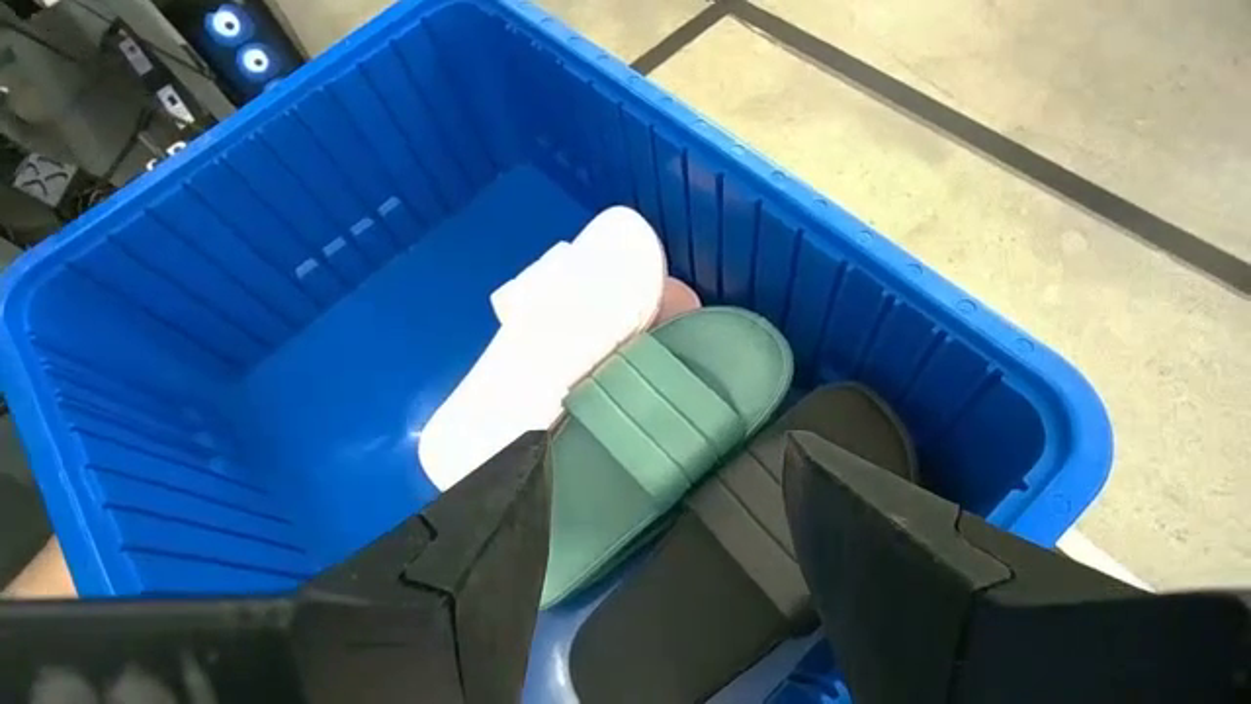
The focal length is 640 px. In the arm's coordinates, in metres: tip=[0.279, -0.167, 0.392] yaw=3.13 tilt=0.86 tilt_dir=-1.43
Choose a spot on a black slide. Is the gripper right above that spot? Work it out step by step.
Black slide: pixel (710, 605)
Spot straight below the gripper: (728, 617)
Error right in the picture ≈ -0.010 m
Error up in the picture ≈ 0.007 m
Picture right, in the arm's axes = (cos(yaw), sin(yaw)) = (cos(3.13), sin(3.13)) = (-1.000, 0.012)
Picture up, in the arm's axes = (-sin(yaw), cos(yaw)) = (-0.012, -1.000)
Move = error right × picture right + error up × picture up = -0.010 × (-1.000, 0.012) + 0.007 × (-0.012, -1.000) = (0.010, -0.007) m
Goal = tip + move = (0.279, -0.167) + (0.010, -0.007) = (0.289, -0.174) m
Length of the move = √(0.010² + (-0.007)²) = 0.012 m
Lined up (within 0.02 m)? 0.012 < 0.02, so yes
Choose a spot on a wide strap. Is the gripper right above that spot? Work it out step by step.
Wide strap: pixel (667, 427)
Spot straight below the gripper: (728, 617)
Error right in the picture ≈ -0.028 m
Error up in the picture ≈ 0.105 m
Picture right, in the arm's axes = (cos(yaw), sin(yaw)) = (cos(3.13), sin(3.13)) = (-1.000, 0.012)
Picture up, in the arm's axes = (-sin(yaw), cos(yaw)) = (-0.012, -1.000)
Move = error right × picture right + error up × picture up = -0.028 × (-1.000, 0.012) + 0.105 × (-0.012, -1.000) = (0.027, -0.105) m
Goal = tip + move = (0.279, -0.167) + (0.027, -0.105) = (0.306, -0.272) m
Length of the move = √(0.027² + (-0.105)²) = 0.108 m
Lined up (within 0.02 m)? 0.108 ≥ 0.02, so no
